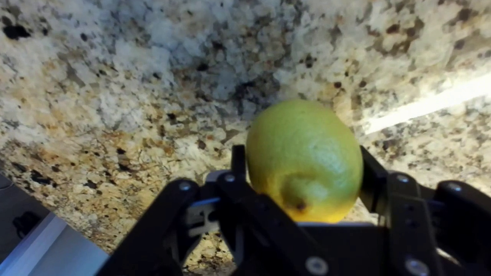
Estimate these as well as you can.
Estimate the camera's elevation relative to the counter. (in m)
0.166 meters

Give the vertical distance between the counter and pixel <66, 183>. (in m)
0.000 meters

